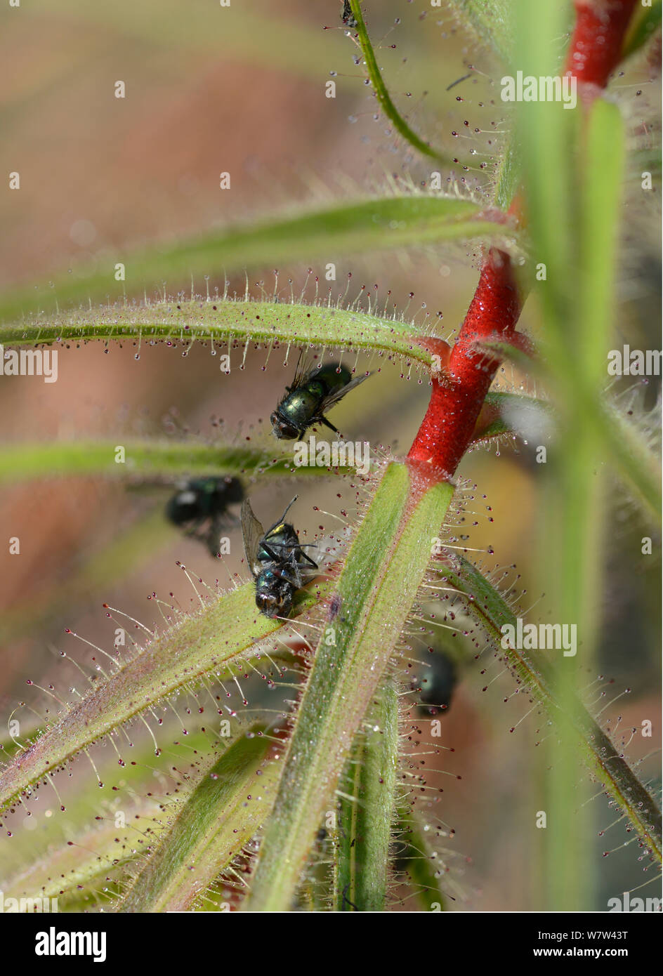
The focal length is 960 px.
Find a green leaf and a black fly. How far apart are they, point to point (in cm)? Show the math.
Green leaf: at (347, 670), depth ≈ 6.6 cm
Black fly: at (274, 561), depth ≈ 8.0 cm
Offset across the image ≈ 0.9 cm
Depth offset = 8.0 - 6.6 = 1.4 cm
Distance = sqrt(offset across the image^2 + depth offset^2) = sqrt(0.9^2 + 1.4^2) = 1.7 cm
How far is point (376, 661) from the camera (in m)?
0.066
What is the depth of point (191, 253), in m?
0.056
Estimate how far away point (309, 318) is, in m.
0.071
